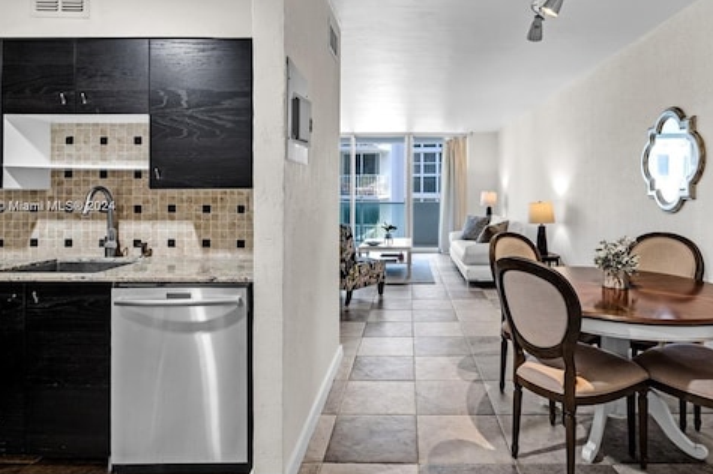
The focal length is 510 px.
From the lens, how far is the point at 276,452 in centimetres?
221

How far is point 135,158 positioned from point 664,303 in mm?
2814

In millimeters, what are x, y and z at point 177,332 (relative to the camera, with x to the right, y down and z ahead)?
(-762, 406, 2320)

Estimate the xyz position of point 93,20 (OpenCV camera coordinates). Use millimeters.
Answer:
(-1320, -1103, 2661)

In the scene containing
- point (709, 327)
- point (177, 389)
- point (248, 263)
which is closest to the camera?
point (709, 327)

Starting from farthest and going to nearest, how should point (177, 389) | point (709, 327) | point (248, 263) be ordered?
point (248, 263), point (177, 389), point (709, 327)

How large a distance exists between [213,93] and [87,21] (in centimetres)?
78

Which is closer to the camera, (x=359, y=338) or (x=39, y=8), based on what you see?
(x=39, y=8)

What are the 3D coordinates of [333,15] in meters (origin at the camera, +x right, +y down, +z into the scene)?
(-0.14, -1.47, 3.34)

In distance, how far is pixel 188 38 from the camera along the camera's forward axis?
8.38ft

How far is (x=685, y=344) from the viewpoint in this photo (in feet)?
8.48

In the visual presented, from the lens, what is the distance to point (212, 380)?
2316mm

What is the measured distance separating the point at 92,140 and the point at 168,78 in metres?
0.73

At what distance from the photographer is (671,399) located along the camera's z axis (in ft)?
9.88

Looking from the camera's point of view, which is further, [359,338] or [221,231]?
[359,338]

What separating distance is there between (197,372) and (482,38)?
3.09 meters

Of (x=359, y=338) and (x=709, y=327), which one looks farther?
(x=359, y=338)

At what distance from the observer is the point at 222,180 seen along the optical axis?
8.41ft

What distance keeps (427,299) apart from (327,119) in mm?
3431

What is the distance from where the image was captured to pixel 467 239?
331 inches

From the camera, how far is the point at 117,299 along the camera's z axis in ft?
7.73

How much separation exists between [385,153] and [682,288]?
8.10 m

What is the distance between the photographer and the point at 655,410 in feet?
8.10
